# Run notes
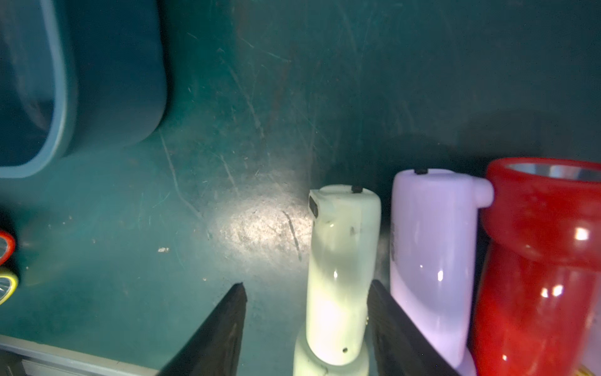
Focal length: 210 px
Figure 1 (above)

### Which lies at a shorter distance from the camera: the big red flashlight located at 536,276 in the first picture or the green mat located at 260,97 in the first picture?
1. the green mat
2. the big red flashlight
2

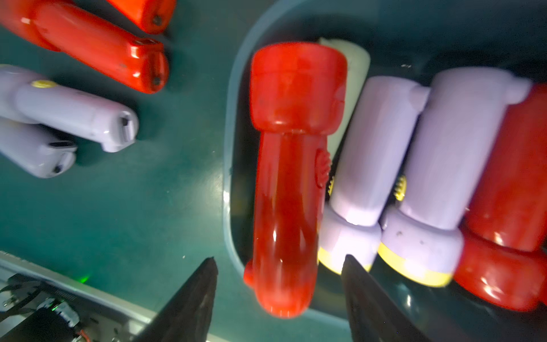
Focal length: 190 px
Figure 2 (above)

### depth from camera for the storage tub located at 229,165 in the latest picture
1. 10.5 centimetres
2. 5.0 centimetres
1

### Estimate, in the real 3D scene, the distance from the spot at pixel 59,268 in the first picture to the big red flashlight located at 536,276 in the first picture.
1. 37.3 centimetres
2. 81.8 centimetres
1

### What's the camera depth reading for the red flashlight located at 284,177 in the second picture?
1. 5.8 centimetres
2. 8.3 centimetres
2

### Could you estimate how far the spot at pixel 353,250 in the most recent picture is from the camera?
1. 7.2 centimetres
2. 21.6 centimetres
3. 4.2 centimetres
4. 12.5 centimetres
4

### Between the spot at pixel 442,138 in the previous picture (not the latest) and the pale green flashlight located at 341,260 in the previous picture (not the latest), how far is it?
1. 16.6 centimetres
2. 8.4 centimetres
2

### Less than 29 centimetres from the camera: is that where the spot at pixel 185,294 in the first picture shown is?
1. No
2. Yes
2

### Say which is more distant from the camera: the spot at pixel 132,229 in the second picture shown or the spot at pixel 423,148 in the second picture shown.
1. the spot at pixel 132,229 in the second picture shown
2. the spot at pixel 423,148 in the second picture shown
1

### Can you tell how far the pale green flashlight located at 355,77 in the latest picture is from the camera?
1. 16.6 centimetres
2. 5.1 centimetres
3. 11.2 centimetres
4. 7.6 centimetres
3

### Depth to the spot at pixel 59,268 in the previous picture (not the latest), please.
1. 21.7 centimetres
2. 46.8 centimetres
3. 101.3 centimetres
1

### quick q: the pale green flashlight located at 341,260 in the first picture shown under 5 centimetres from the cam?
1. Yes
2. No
2

